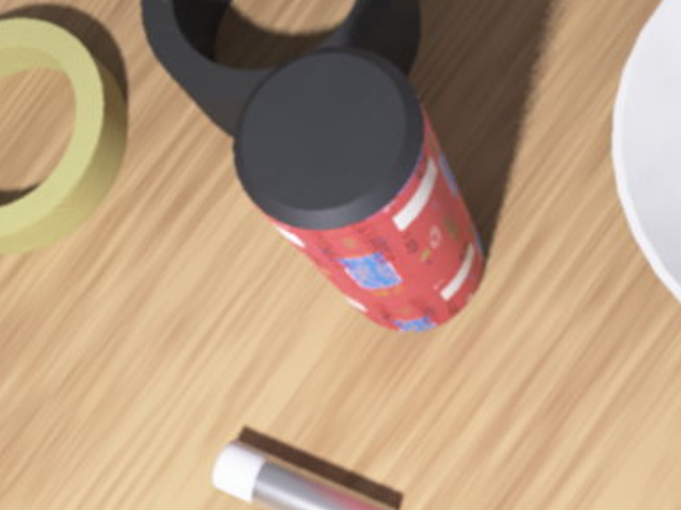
Taking 500mm as the threshold, is the can at (360, 185) beyond it from the camera? Answer yes or no.
no
What is the distance between the camera and the surface at (424, 85), in mm?
Maybe 428mm.
If I'm looking through this camera, how far away is the surface at (389, 96), in mm?
Its depth is about 281mm.
Need the closer of the surface at (428, 216) and the surface at (199, 484) to the camera.
That's the surface at (428, 216).
Measure how far the surface at (428, 216) and the surface at (392, 48) are from each other. Answer in mm.
About 120mm.
